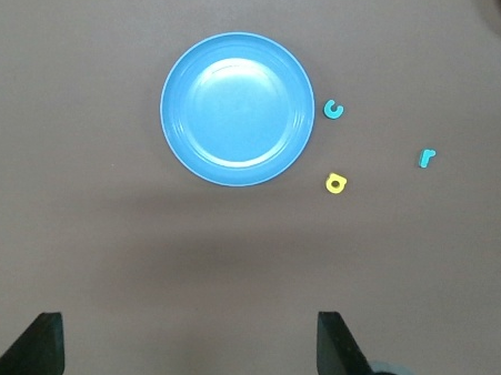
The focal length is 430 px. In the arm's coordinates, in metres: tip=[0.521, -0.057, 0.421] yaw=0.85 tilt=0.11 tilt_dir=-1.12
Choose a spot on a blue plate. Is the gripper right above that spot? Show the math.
Blue plate: pixel (236, 98)
Where the gripper would land: (225, 144)
Offset right in the picture ≈ 0.015 m
Offset up in the picture ≈ 0.061 m
Picture right, in the arm's axes = (cos(yaw), sin(yaw)) = (cos(0.85), sin(0.85)) = (0.660, 0.751)
Picture up, in the arm's axes = (-sin(yaw), cos(yaw)) = (-0.751, 0.660)
Move = offset right * picture right + offset up * picture up = 0.015 * (0.660, 0.751) + 0.061 * (-0.751, 0.660) = (-0.036, 0.052) m
Goal = tip + move = (0.521, -0.057) + (-0.036, 0.052) = (0.485, -0.005) m
Distance to move = sqrt((-0.036)^2 + 0.052^2) = 0.063 m
Lined up (within 0.02 m)? 0.063 >= 0.02, so no
